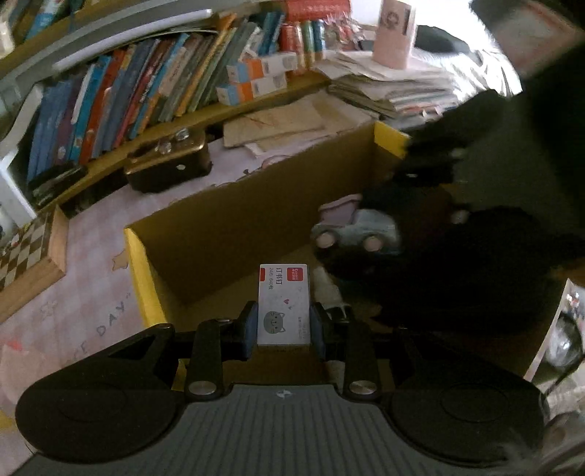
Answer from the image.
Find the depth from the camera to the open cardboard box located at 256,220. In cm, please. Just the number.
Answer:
23.0
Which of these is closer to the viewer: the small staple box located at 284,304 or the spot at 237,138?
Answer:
small staple box located at 284,304
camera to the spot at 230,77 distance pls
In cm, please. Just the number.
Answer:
48.7
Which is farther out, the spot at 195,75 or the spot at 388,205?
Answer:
spot at 195,75
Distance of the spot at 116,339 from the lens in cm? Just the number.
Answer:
23.8
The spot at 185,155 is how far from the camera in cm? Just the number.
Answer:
36.6
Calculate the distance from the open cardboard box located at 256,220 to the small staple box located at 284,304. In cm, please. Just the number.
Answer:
9.9
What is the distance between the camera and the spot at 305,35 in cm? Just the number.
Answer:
51.2
